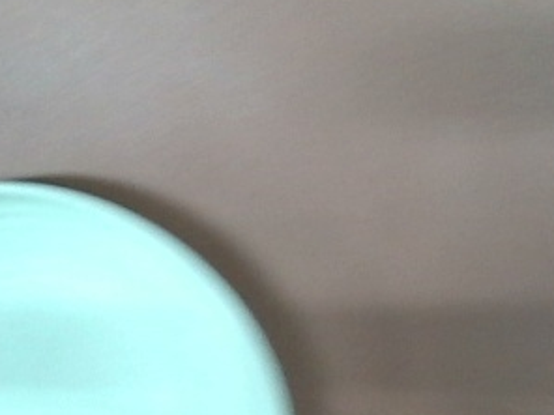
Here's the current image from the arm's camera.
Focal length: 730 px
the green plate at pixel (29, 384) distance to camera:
28.4 centimeters
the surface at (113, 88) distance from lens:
26.4 centimeters
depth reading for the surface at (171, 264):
26.2 centimeters
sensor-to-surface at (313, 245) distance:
26.7 centimeters
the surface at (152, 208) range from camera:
27.0 centimeters
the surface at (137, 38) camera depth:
26.0 centimeters
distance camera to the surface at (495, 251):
26.1 centimeters
